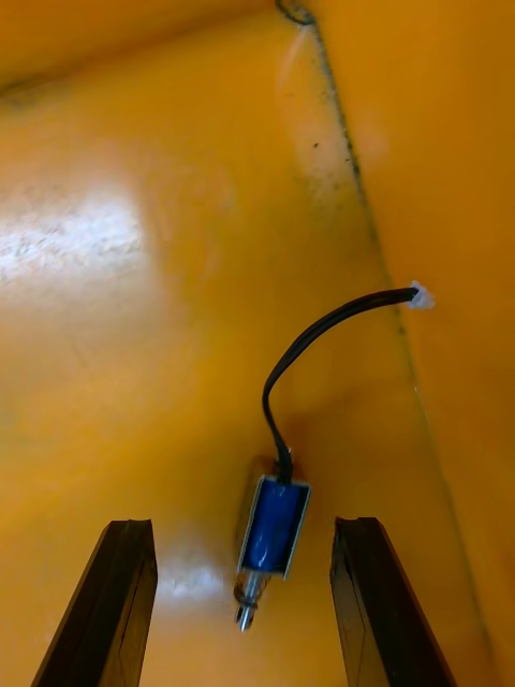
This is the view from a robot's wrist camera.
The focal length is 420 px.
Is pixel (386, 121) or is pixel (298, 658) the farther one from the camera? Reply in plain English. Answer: It would be pixel (298, 658).
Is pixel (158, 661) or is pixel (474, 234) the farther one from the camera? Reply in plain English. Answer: It would be pixel (158, 661).
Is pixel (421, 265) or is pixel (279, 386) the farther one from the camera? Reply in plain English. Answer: It would be pixel (279, 386).
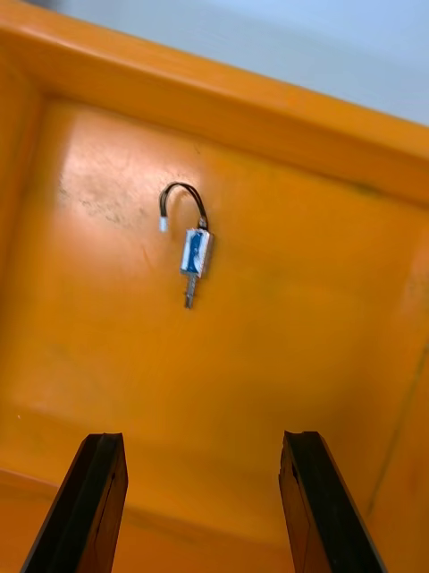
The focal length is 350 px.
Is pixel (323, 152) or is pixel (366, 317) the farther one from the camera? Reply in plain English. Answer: It would be pixel (366, 317).
